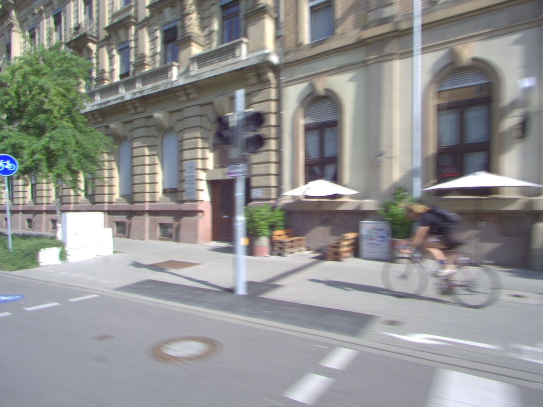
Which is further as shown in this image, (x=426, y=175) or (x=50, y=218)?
(x=50, y=218)

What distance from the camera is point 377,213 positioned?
32.0ft

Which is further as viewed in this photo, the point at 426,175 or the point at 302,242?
the point at 302,242

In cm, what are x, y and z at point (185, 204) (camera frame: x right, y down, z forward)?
(-359, 4, 1392)

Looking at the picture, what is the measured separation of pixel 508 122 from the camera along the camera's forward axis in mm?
8143

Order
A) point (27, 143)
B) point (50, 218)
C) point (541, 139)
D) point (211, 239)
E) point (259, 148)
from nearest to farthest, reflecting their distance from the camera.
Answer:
1. point (259, 148)
2. point (541, 139)
3. point (27, 143)
4. point (211, 239)
5. point (50, 218)

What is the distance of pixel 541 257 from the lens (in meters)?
7.54

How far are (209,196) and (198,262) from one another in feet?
16.0

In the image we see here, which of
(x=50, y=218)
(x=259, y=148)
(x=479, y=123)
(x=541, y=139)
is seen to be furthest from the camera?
(x=50, y=218)

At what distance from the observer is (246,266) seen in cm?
876

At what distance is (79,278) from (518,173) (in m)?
10.6

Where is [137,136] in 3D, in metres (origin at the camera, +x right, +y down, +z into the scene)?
(-6.36, -3.03, 15.86)

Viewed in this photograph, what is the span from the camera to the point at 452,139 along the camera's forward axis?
9107mm

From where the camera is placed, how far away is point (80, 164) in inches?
435

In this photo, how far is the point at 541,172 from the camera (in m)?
7.80

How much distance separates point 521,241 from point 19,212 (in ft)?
90.9

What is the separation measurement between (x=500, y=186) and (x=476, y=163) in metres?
1.72

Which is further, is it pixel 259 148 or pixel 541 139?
pixel 541 139

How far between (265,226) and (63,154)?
22.6 ft

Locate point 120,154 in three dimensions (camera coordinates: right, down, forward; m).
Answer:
(-7.81, -2.46, 17.32)

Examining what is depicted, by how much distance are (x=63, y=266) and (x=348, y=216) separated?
27.2 ft

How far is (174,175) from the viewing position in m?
15.1

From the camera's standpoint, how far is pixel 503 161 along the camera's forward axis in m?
8.18
